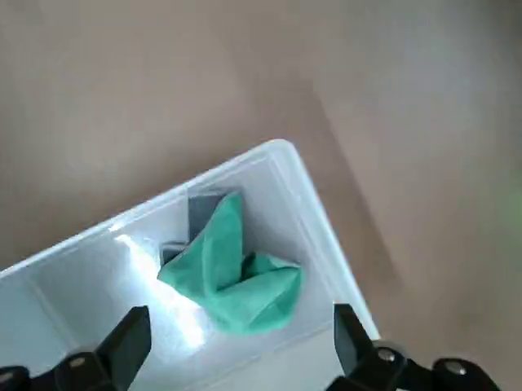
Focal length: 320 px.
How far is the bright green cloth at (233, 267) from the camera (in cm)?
32.5
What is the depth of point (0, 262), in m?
0.323
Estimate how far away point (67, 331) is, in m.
0.337
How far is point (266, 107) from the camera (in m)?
0.319
